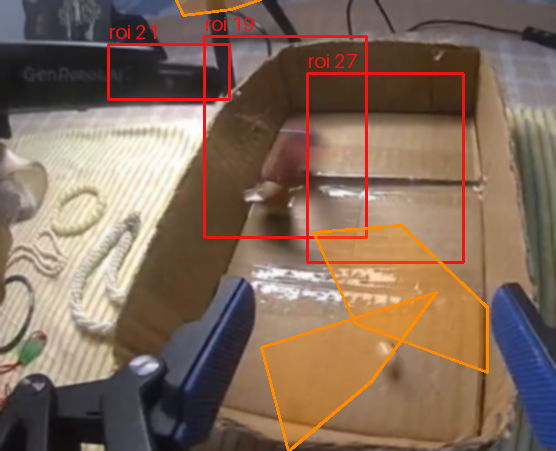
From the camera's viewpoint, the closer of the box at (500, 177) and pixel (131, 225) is the box at (500, 177).
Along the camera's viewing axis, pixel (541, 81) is 30.5 cm out.
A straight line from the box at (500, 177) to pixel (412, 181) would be 7.0 cm long.
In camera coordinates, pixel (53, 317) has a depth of 27.7 cm.
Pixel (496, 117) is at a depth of 22.0 cm.
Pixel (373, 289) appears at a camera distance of 22.7 cm.
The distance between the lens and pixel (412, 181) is 26.6 cm.
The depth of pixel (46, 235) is 33.5 cm.
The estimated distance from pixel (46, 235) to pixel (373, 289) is 28.6 cm.
